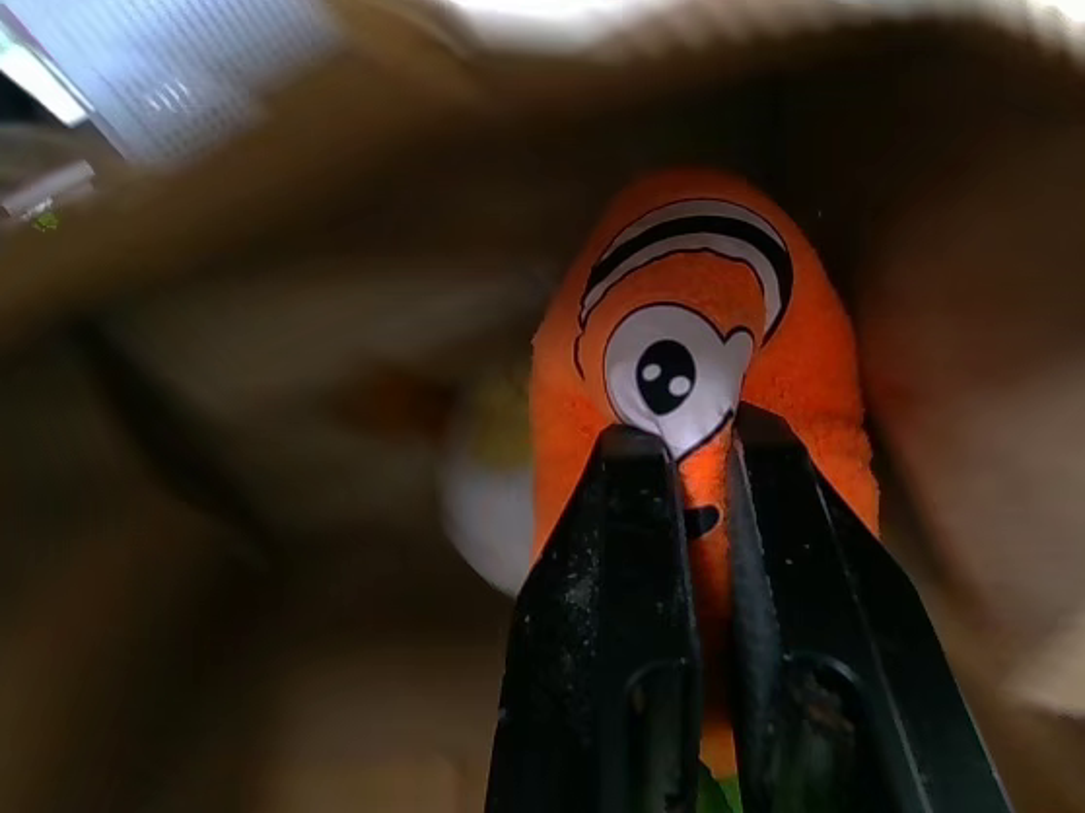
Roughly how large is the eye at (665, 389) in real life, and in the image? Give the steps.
Physical size: about 1.7 cm
Endpoints: (650, 431), (694, 314)
Size in pixels = sqrt((694 - 650)^2 + (431 - 314)^2) = 125 px
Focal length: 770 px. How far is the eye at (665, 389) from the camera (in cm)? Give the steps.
Distance from the camera = focal length * physical size / size in pixels = 770 * 1.7 / 125 = 10.5 cm
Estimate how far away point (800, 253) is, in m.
0.11
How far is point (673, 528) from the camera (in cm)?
7.2
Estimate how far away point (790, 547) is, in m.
0.07
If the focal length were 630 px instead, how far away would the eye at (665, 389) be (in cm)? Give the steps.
Distance from the camera = focal length * physical size / size in pixels = 630 * 1.7 / 125 = 8.6 cm
